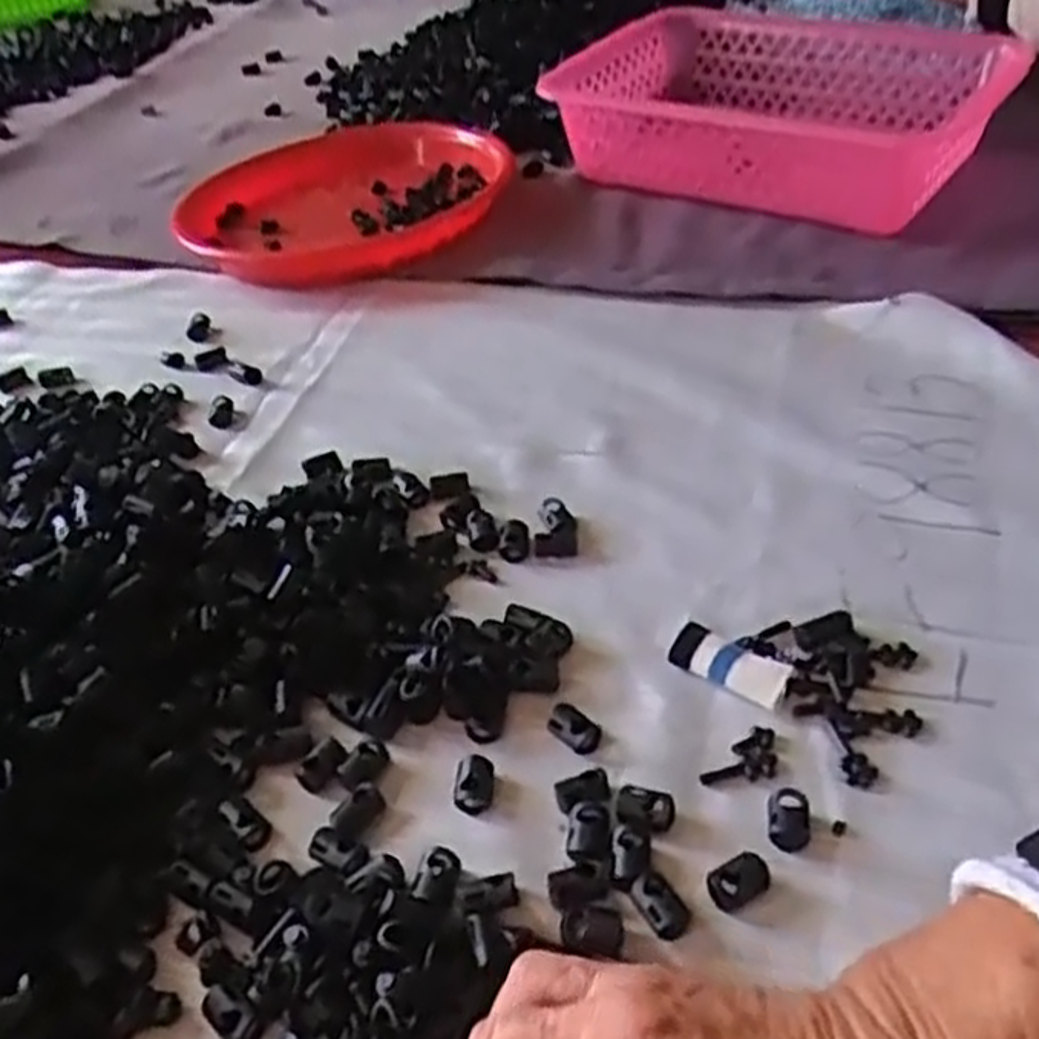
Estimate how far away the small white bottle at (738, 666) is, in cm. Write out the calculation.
Edges: (672, 642), (785, 693)
True span: about 4.8 cm
Span in the image = sqrt((785 - 672)^2 + (693 - 642)^2) = 124 px
Focal length: about 1050 px
Distance = focal length * true span / span in the image = 1050 * 4.8 / 124 = 40.6 cm
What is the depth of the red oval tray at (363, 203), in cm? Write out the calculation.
Edges: (188, 249), (511, 153)
True span: about 24.3 cm
Span in the image = sqrt((511 - 188)^2 + (249 - 153)^2) = 337 px
Distance = focal length * true span / span in the image = 1050 * 24.3 / 337 = 75.7 cm
